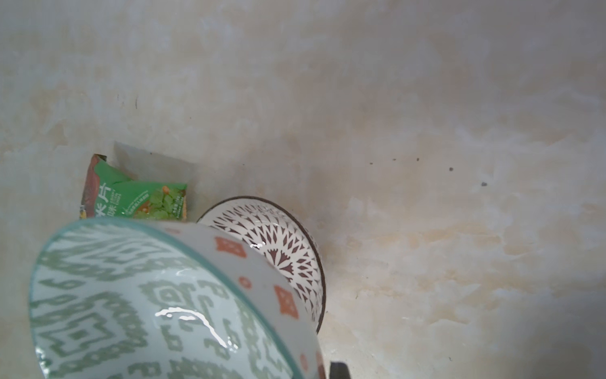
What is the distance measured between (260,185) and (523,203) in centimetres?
19.8

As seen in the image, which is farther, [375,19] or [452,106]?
[375,19]

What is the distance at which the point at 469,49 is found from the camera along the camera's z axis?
0.188m

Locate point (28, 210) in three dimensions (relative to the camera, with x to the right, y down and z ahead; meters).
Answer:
(-0.374, 0.027, 0.378)

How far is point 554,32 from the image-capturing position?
0.171 metres

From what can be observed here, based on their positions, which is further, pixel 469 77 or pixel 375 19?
pixel 375 19

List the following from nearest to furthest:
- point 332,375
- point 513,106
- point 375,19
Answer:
point 332,375, point 513,106, point 375,19

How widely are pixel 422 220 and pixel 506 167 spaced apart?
62 mm

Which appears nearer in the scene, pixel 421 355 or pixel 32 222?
pixel 421 355

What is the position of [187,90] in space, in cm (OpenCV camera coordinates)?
(-11.4, -9.0, 27.9)

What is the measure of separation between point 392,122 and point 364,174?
0.136 ft

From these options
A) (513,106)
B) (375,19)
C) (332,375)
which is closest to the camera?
(332,375)

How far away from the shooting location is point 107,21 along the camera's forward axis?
320 millimetres

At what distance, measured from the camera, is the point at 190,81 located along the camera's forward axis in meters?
0.277

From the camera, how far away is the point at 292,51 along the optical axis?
9.33 inches

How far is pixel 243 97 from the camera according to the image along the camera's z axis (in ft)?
0.836

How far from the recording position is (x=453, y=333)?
0.617ft

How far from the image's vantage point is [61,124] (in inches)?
13.86

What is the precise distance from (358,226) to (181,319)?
0.136 metres

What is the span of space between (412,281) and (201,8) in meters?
0.295

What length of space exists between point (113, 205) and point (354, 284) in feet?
0.712

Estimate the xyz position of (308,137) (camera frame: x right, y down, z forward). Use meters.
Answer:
(0.005, -0.040, 0.231)

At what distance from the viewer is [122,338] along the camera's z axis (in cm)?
11.8
